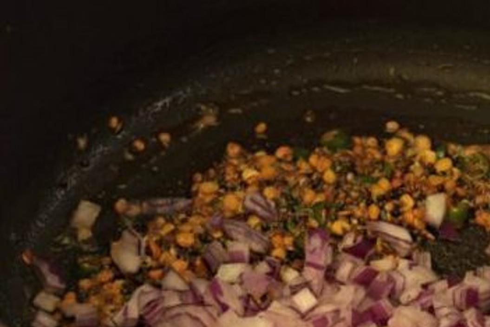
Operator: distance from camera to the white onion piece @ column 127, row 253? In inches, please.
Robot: 21.3 in
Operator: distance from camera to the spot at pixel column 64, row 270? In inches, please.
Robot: 21.4 in
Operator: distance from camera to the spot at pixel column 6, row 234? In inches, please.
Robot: 21.6 in
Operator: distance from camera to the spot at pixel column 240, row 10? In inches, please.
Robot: 23.2 in
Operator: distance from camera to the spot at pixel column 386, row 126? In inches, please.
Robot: 23.0 in
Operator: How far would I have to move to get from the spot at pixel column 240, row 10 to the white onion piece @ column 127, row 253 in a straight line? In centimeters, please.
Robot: 10.3 cm
